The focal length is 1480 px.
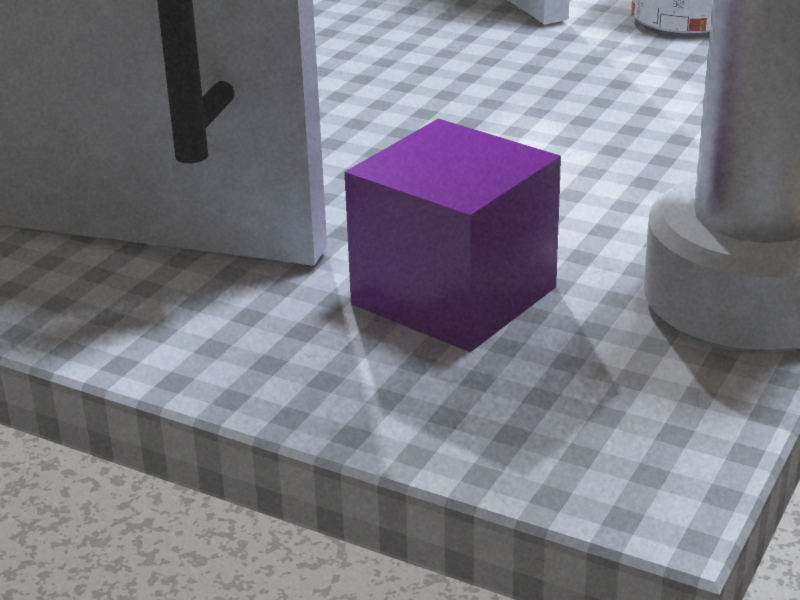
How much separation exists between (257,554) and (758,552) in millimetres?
968

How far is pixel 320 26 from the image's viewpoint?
73.6 centimetres

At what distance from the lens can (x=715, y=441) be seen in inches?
17.32

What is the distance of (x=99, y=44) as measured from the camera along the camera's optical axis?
507mm

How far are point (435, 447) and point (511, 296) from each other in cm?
7.5

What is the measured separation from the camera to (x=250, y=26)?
19.17 inches

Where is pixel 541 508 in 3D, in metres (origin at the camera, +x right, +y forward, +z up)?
(0.040, 0.416, -0.059)

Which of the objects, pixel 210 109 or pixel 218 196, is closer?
pixel 210 109

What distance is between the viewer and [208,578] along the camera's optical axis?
1.328m

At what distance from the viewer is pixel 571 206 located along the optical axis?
56.8 cm

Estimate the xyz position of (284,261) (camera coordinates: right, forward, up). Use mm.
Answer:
(-42, 533, 14)

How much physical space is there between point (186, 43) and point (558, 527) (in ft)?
0.613

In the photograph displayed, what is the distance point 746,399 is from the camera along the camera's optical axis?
0.458 meters

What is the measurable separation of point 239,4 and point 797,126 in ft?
0.598

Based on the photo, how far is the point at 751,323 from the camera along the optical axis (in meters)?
0.469

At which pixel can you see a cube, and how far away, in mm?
[453,231], 465 mm

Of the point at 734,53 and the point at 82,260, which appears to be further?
the point at 82,260

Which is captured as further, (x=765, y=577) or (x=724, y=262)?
(x=765, y=577)
